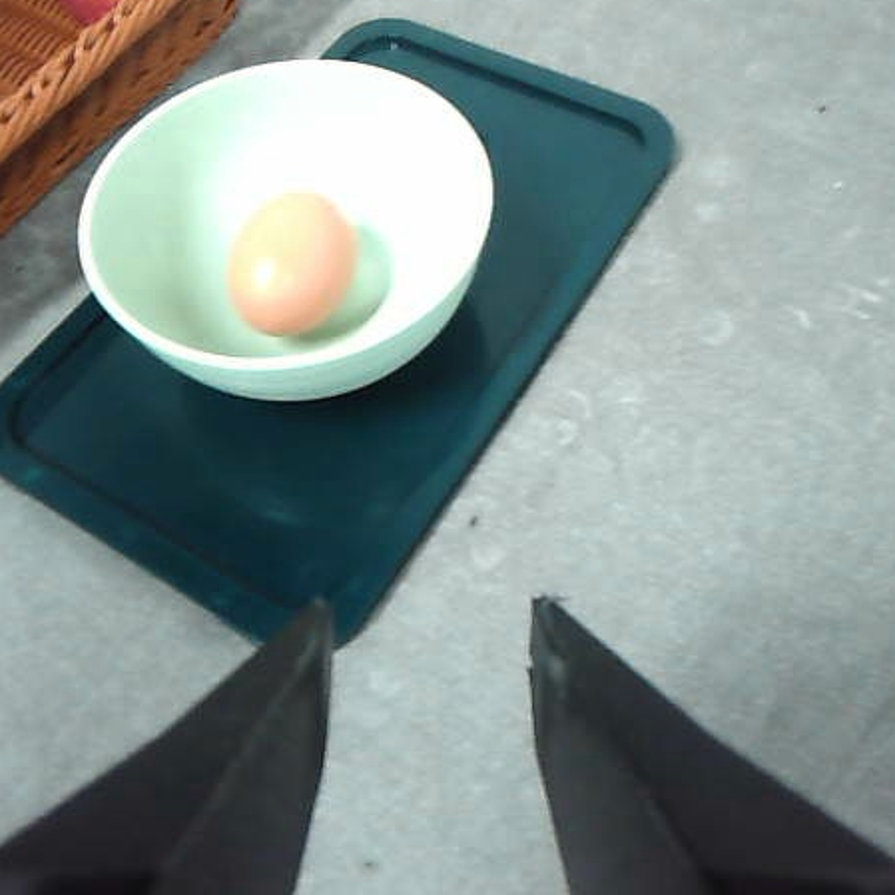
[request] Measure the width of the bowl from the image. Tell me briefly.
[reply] My estimate is 13.0 cm.
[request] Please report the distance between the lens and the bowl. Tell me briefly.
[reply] 33.4 cm or so.
